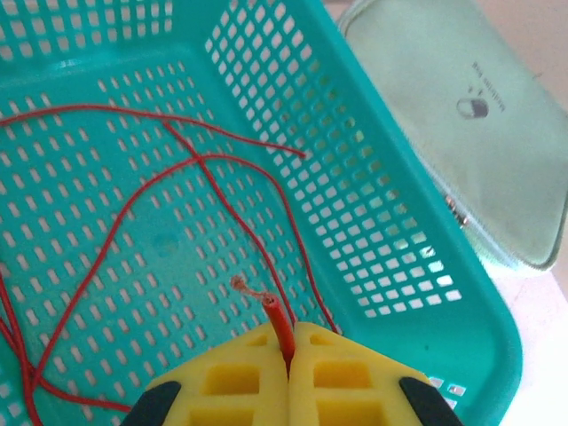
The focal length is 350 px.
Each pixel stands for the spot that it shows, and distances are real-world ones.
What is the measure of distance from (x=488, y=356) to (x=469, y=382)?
0.066 feet

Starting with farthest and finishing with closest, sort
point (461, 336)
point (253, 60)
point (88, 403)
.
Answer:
point (253, 60), point (461, 336), point (88, 403)

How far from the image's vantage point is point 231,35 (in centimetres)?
25.3

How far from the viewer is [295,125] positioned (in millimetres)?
248

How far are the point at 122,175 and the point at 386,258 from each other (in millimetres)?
187

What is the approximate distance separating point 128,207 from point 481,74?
0.32m

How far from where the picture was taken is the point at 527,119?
32.5 cm

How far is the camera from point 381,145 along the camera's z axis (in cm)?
21.3

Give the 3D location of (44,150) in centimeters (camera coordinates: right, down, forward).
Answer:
(-14.9, -3.9, 21.5)

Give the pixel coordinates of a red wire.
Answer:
(214, 183)

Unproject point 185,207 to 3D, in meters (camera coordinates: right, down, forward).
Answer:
(-0.070, -0.004, 0.245)

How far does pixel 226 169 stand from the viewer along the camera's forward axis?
0.27 meters

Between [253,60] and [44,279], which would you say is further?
[253,60]

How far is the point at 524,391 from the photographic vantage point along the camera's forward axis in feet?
1.13

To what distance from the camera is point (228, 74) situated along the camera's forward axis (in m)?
0.27

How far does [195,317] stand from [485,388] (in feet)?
0.57

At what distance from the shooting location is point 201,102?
276 mm

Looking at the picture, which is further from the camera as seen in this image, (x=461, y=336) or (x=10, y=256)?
(x=461, y=336)
